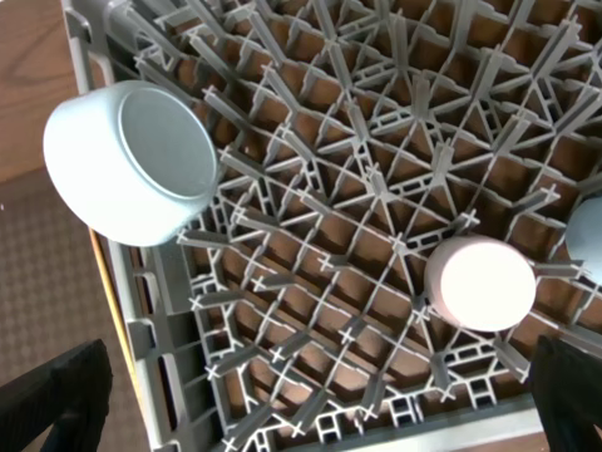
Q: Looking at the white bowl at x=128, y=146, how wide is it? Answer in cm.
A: 11.0cm.
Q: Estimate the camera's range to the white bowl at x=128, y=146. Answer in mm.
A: 245mm.
